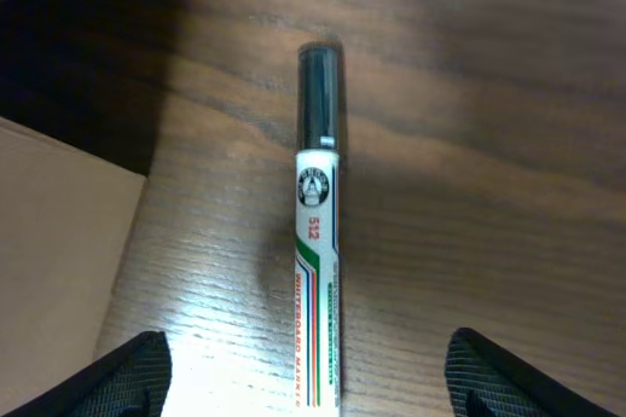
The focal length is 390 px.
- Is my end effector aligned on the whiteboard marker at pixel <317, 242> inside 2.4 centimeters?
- yes
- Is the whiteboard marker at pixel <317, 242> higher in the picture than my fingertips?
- yes
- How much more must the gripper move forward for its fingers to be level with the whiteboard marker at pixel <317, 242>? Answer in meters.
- 0.043 meters
